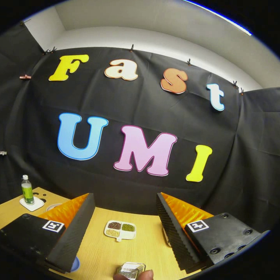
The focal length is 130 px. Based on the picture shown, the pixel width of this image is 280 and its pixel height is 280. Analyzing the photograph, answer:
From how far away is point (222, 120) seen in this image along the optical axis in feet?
2.646

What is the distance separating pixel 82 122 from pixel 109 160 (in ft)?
1.042

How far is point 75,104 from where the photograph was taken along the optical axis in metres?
0.704

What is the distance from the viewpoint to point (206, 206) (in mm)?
842

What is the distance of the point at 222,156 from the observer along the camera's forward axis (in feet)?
2.681

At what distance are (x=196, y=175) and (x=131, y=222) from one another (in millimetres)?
557

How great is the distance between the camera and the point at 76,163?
0.716 metres

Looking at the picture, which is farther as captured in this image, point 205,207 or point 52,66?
point 205,207

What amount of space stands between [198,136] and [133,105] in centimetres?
47.8

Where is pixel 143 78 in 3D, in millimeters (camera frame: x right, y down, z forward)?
(33, -456, 741)

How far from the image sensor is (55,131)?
2.281 feet

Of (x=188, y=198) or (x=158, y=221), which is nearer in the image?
(x=158, y=221)

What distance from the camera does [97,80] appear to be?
2.339 feet

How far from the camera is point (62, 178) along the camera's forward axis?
0.710 meters

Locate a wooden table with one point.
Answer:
[144,248]

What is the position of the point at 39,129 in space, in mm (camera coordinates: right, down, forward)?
(-691, -92, 682)

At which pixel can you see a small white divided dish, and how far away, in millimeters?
(120, 230), 474 millimeters

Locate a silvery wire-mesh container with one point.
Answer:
(130, 269)

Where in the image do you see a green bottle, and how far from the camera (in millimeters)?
[27,190], 431 millimeters

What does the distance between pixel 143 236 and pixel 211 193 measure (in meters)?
0.664

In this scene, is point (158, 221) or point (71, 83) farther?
point (71, 83)
